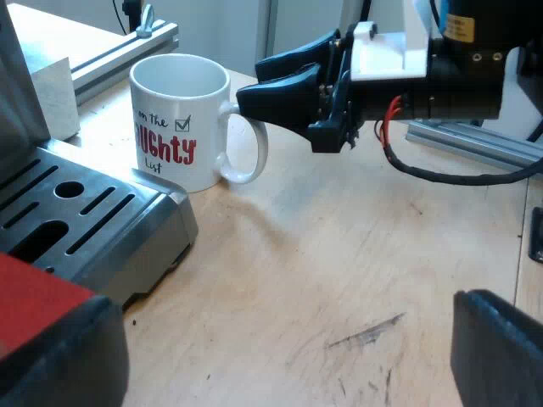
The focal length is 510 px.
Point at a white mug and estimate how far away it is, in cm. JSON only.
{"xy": [181, 119], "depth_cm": 40.4}
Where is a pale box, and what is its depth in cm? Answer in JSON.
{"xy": [53, 95], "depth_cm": 45.4}
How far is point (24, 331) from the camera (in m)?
0.11
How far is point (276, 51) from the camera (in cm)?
133.6
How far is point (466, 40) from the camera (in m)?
0.33
